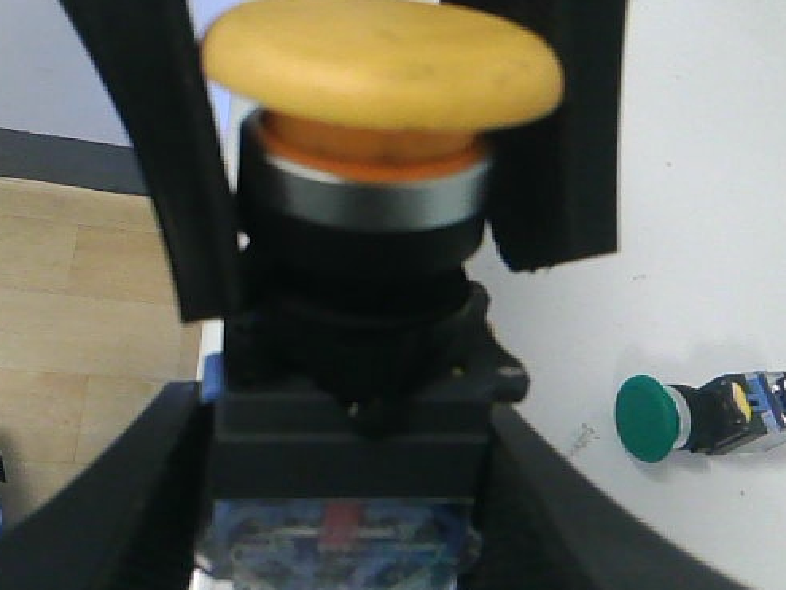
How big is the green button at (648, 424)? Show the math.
True size: about 3.7 cm
Edges: (648, 377), (648, 460)
Size in pixels = 460 - 377 = 83 px
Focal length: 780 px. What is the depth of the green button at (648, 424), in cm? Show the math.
Depth = focal length * true size / size in pixels = 780 * 3.7 / 83 = 34.8 cm
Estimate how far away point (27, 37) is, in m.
0.961
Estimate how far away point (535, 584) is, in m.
0.078
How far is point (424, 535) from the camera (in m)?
0.103
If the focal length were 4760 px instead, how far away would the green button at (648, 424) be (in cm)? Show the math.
Depth = focal length * true size / size in pixels = 4760 * 3.7 / 83 = 212.2 cm
